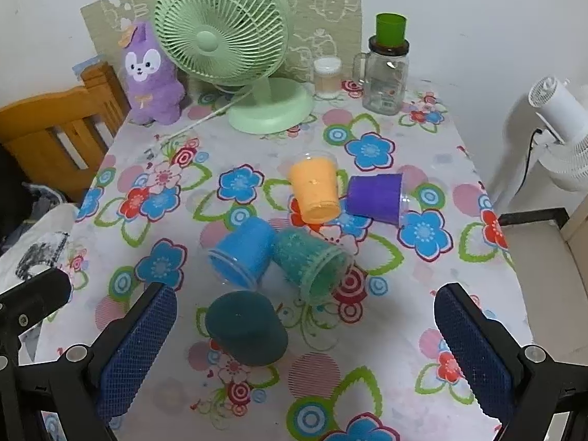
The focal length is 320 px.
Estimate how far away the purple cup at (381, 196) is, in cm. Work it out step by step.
True span ≈ 7.8 cm
Opposite edges: (347, 191), (405, 200)
Apparent span = √((405 - 347)² + (200 - 191)²) = 59 px
Depth = focal length × true span / apparent span = 320 × 7.8 / 59 = 42.3 cm
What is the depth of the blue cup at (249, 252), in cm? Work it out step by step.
True span ≈ 6.2 cm
Opposite edges: (222, 239), (269, 262)
Apparent span = √((269 - 222)² + (262 - 239)²) = 52 px
Depth = focal length × true span / apparent span = 320 × 6.2 / 52 = 38.2 cm
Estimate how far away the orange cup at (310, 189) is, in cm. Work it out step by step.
True span ≈ 5.9 cm
Opposite edges: (295, 195), (336, 180)
Apparent span = √((336 - 295)² + (195 - 180)²) = 44 px
Depth = focal length × true span / apparent span = 320 × 5.9 / 44 = 42.9 cm
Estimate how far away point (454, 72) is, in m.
0.662
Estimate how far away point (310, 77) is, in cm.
68.1
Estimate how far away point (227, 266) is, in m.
0.401
